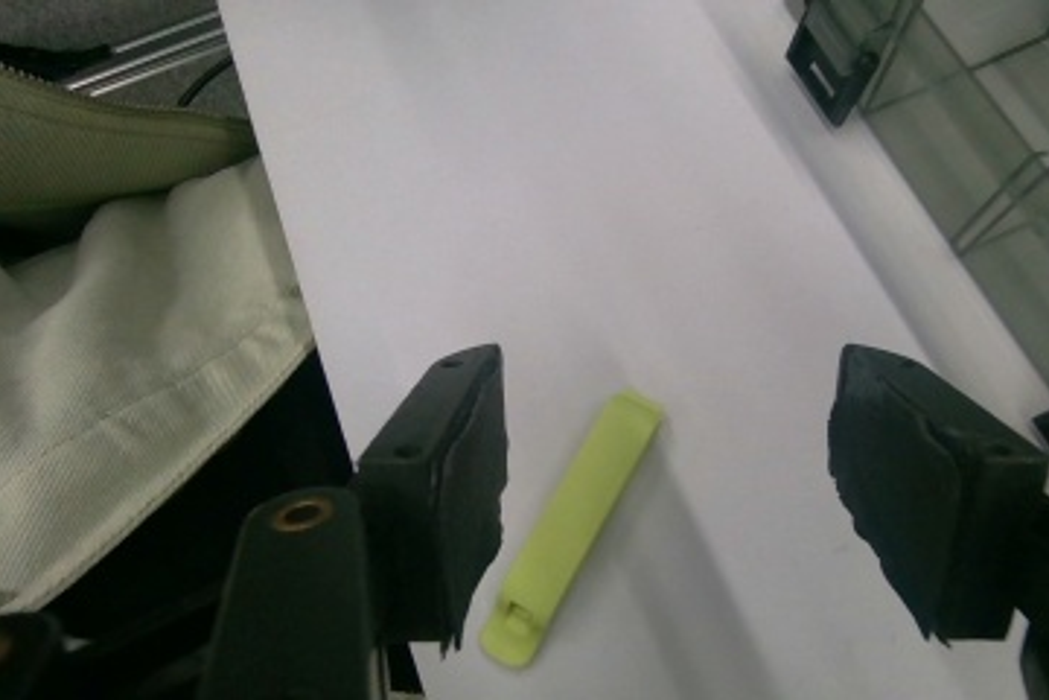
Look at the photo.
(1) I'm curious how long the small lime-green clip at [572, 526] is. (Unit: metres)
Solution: About 0.068 metres
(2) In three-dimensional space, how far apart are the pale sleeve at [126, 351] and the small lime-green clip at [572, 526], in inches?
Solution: About 6.1 inches
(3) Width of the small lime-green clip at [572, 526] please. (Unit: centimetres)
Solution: About 1.3 centimetres
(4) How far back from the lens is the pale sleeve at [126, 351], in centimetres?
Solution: About 19.3 centimetres
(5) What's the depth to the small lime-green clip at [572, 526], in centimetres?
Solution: About 14.1 centimetres
